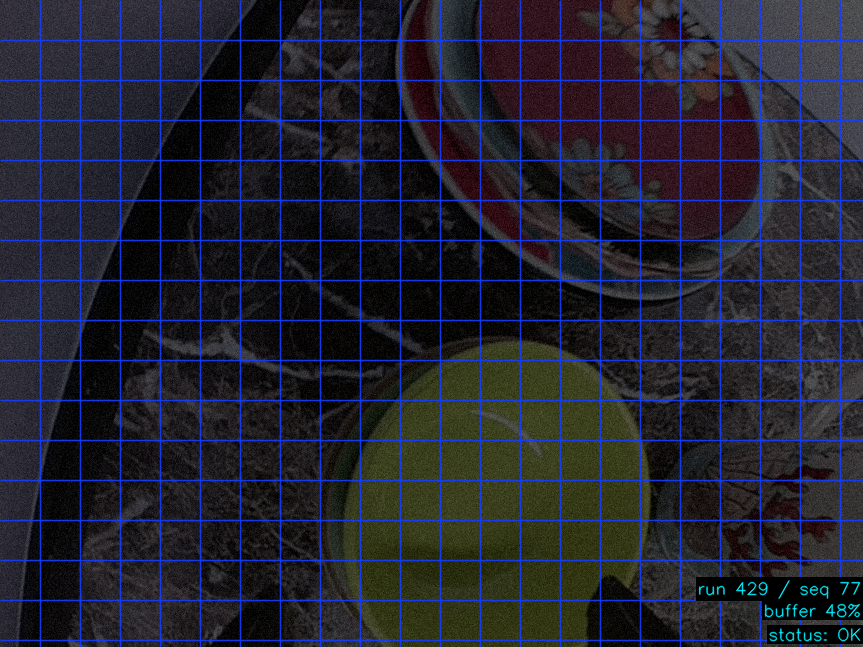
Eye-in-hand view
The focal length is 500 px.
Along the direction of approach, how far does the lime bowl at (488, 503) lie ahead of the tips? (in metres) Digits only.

0.081

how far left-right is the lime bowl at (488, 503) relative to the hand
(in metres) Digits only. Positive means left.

-0.019

